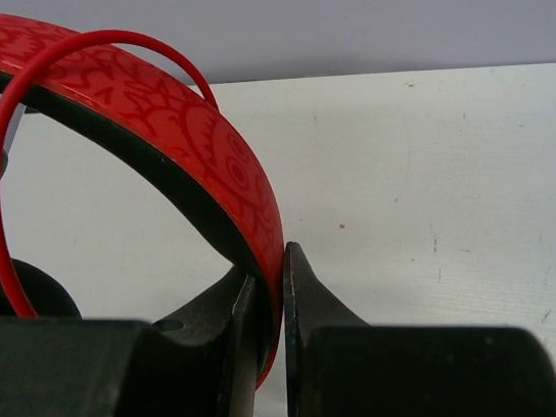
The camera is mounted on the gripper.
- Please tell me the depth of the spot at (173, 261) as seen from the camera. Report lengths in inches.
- Looks like 23.2 in.
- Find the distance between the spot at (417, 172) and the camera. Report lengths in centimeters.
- Looks like 48.1 cm.
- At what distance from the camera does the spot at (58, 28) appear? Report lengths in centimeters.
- The depth is 9.7 cm.
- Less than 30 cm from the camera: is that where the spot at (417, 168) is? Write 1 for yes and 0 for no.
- 0
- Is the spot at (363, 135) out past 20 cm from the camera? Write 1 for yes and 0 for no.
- 1
